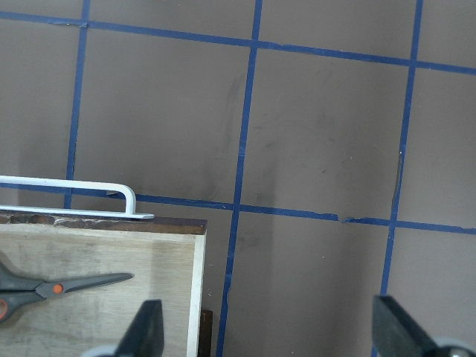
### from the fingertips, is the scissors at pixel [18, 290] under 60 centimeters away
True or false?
True

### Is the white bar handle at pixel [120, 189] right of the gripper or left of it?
Left

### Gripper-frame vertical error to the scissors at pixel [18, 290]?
0.078 meters down

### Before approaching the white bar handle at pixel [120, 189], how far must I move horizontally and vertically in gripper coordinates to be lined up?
0.132 meters to the left, 0.031 meters up

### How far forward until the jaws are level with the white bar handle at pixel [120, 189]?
About 0.188 meters

